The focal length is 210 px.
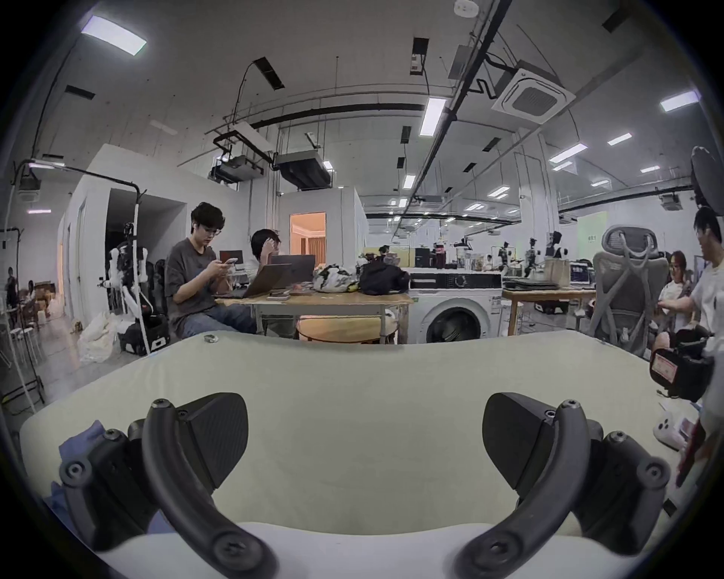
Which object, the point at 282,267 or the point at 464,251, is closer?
the point at 282,267

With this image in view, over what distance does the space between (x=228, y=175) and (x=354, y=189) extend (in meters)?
3.578

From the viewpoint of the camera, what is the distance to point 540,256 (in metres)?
3.974

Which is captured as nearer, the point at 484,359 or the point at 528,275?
the point at 484,359

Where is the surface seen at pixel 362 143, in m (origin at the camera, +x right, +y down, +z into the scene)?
(0.008, -5.138, 6.368)

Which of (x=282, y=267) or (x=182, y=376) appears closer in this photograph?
(x=182, y=376)

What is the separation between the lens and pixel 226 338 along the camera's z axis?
0.838 meters

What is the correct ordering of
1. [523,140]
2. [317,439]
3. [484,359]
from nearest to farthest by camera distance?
1. [317,439]
2. [484,359]
3. [523,140]

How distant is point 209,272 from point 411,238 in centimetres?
773.5

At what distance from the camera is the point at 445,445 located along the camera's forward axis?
30.9 centimetres

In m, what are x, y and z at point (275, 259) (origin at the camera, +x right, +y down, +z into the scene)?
(-0.535, -0.190, 1.252)

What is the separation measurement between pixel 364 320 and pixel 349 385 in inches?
43.55

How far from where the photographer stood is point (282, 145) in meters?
5.068

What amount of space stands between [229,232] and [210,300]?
462.3 cm

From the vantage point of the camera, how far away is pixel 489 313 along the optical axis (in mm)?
1130

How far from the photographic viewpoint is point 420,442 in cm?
32.6

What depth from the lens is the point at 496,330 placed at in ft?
3.745

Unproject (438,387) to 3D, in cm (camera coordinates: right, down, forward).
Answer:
(20.4, 26.2, 51.6)

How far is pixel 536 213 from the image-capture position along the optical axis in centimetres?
453.6

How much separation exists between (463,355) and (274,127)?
22.292ft

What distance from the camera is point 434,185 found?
7703 mm

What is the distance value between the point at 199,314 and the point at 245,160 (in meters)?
4.803

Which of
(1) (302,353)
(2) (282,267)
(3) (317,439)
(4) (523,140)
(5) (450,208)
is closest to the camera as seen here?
(3) (317,439)
